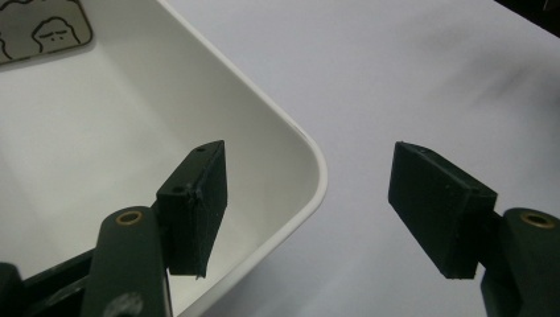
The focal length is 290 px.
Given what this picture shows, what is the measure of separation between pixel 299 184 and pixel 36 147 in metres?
0.171

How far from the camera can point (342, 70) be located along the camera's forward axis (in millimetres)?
291

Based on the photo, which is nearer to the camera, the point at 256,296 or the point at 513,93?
the point at 256,296

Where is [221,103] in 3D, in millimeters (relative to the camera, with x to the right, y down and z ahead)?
(-28, -26, 134)

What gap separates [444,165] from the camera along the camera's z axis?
0.081 m

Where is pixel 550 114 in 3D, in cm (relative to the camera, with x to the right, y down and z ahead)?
(31.3, -5.2, 33.0)

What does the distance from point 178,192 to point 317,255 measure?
13.1 cm

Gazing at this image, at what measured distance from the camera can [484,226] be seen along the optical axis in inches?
2.81

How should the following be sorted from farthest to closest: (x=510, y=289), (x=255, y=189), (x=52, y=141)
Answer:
1. (x=52, y=141)
2. (x=255, y=189)
3. (x=510, y=289)

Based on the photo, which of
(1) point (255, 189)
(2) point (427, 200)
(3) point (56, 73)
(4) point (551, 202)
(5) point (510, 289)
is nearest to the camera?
(5) point (510, 289)

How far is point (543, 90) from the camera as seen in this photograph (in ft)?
1.168

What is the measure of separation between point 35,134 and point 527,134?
43.5cm

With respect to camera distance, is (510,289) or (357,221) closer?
(510,289)

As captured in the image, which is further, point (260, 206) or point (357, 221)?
point (357, 221)

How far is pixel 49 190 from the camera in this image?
165 mm

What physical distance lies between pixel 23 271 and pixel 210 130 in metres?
0.115

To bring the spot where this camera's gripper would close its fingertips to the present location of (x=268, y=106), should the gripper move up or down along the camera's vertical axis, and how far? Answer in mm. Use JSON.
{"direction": "up", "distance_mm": 22}

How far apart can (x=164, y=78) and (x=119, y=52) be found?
6.3 centimetres

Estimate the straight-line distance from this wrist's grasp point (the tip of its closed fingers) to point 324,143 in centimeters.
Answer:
12.5

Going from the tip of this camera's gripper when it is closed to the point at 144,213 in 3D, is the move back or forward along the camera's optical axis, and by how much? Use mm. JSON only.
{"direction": "back", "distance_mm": 41}

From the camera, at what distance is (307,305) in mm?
165

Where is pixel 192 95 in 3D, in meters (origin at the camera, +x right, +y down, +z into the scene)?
(-0.046, -0.033, 0.151)

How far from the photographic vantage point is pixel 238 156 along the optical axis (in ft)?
0.480

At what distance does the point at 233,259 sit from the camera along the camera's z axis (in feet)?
0.555

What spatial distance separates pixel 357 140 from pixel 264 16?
0.178 m

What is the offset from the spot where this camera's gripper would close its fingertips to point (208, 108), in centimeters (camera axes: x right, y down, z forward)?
(-4.6, -2.7, 3.4)

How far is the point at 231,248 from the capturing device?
0.172m
